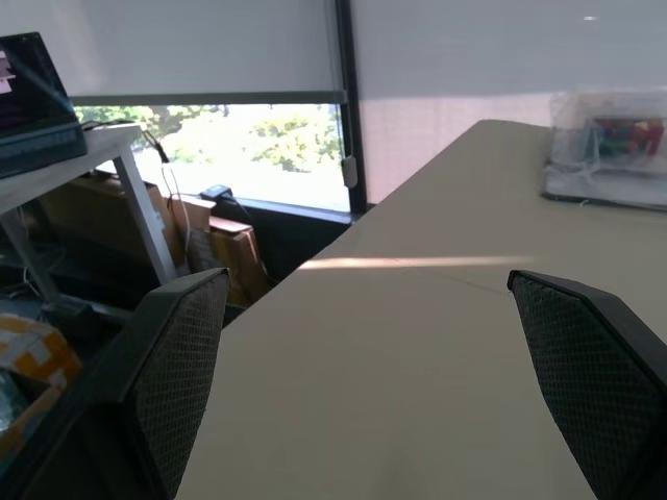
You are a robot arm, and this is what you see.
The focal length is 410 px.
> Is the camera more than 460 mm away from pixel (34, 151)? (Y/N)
Y
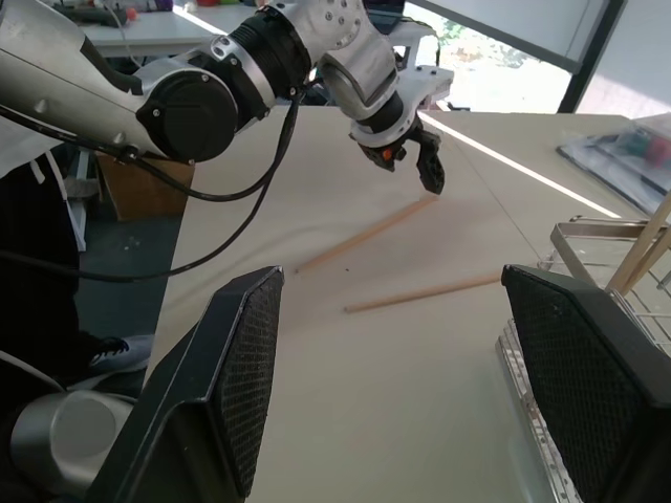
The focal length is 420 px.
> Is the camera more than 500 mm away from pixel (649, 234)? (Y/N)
N
